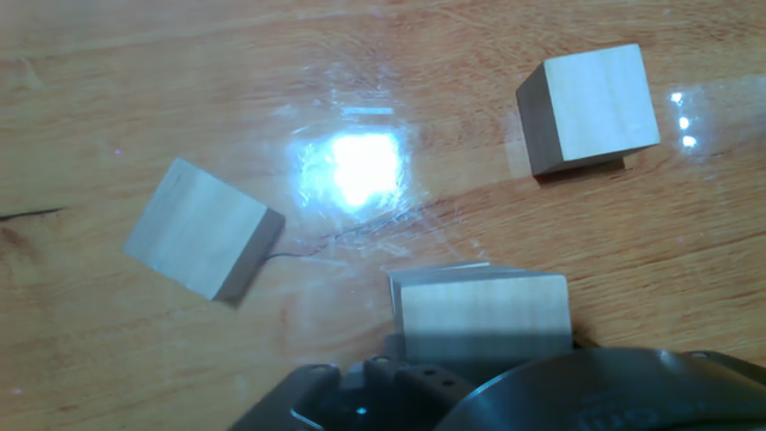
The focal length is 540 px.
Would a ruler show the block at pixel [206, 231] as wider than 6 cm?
Yes.
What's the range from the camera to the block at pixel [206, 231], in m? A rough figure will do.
~0.30 m.
